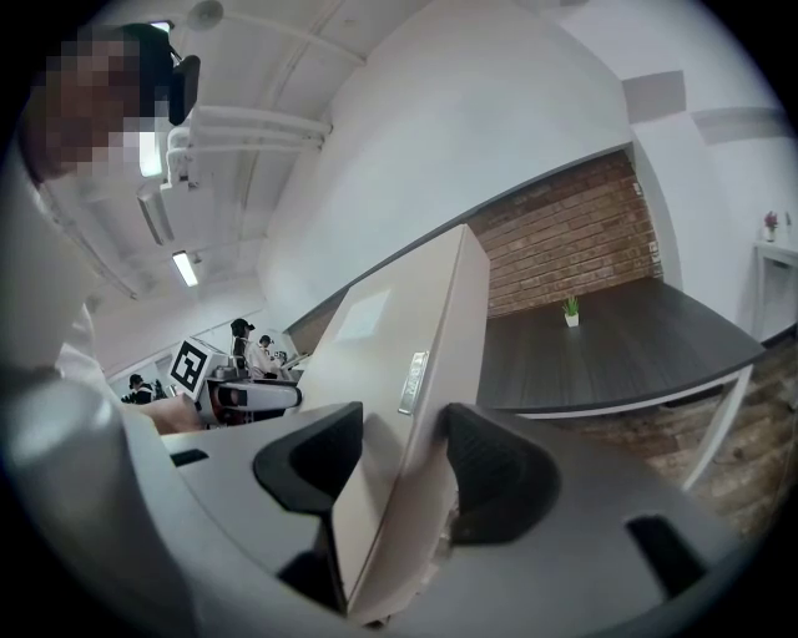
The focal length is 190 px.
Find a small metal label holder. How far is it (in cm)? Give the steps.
Position in the image: (413, 380)
Opposite edges: (403, 412), (423, 352)
Size in pixels = √((423 − 403)² + (412 − 352)²) = 63 px
Physical size ≈ 3.5 cm
Depth = focal length × physical size / size in pixels = 190 × 3.5 / 63 = 10.6 cm
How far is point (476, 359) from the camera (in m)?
0.12
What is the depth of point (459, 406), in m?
0.09
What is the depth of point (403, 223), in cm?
120.7
